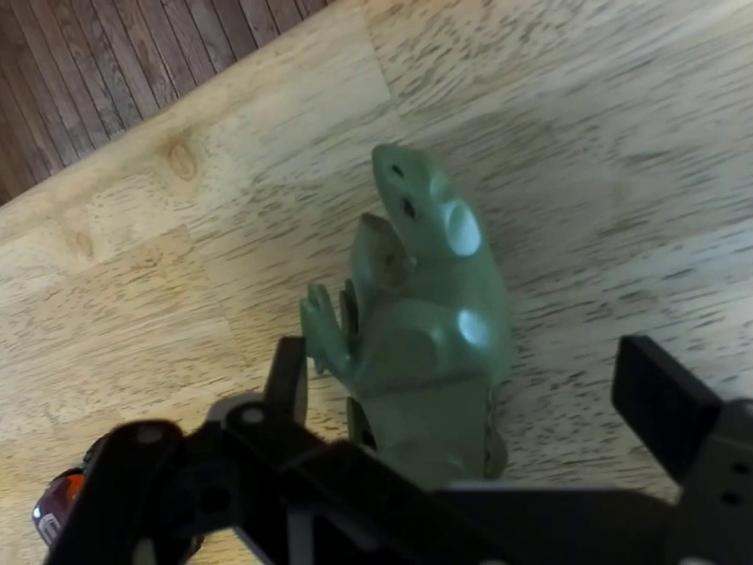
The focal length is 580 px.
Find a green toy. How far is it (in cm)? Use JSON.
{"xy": [416, 350], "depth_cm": 15.2}
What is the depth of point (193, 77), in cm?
131.6
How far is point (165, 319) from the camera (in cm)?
25.0
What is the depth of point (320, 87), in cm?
19.7
